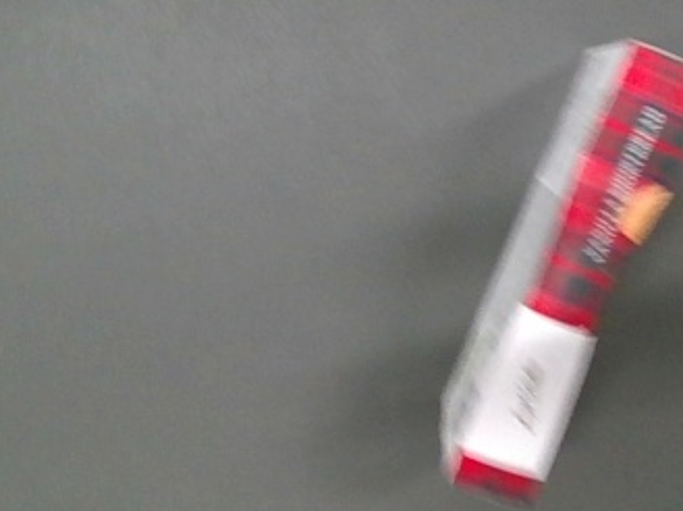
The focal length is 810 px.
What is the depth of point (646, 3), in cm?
41.6
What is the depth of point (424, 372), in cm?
46.0
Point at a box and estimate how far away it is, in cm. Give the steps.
Location: (582, 279)
Edges: (466, 484), (663, 51)
Apparent size = sqrt((663 - 466)^2 + (484 - 51)^2) = 476 px
Actual size: about 21.4 cm
Distance = focal length * actual size / apparent size = 810 * 21.4 / 476 = 36.4 cm
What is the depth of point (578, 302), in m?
0.350
